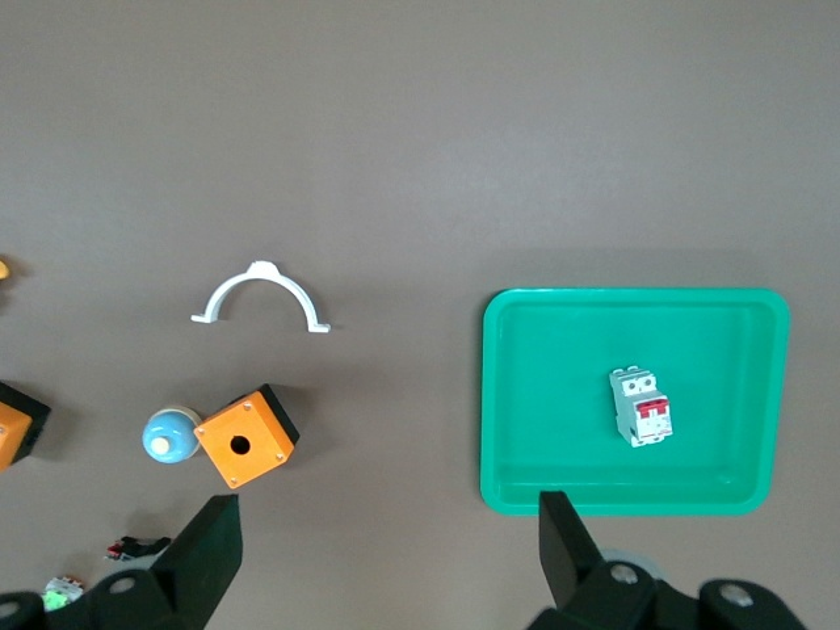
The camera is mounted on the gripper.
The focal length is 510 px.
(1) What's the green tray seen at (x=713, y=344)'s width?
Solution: Close to 329 mm.
